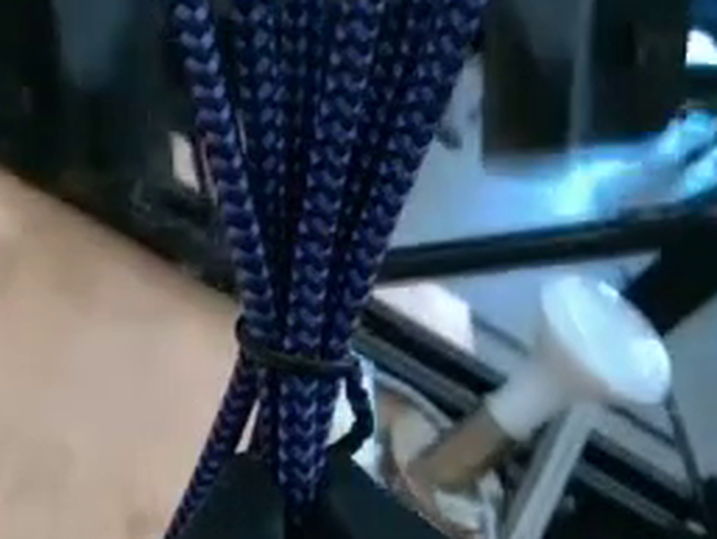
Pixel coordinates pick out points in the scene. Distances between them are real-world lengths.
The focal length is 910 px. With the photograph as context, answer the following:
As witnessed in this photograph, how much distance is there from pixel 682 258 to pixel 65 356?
389 millimetres

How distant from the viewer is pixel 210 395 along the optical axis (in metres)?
0.55

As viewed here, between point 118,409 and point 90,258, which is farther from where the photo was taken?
point 90,258

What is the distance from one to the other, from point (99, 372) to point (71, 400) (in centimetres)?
3.3

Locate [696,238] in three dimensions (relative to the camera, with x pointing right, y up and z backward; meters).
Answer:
(0.204, 0.017, -0.605)

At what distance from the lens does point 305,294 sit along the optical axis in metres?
0.09

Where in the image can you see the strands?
(277, 356)

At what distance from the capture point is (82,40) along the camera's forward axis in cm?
13.3

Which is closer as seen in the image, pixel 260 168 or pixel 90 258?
pixel 260 168

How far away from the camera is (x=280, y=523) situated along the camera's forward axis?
8.4 centimetres

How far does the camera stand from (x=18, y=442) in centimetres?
43.4

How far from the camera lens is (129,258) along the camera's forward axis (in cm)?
59.5

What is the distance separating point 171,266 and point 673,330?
33.8 centimetres

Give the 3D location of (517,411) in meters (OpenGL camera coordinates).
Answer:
(0.097, -0.091, -0.592)

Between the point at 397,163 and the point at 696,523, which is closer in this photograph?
the point at 397,163

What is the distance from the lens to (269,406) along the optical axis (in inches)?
3.77

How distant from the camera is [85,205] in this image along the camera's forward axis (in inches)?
23.59

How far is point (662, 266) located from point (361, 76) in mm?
562
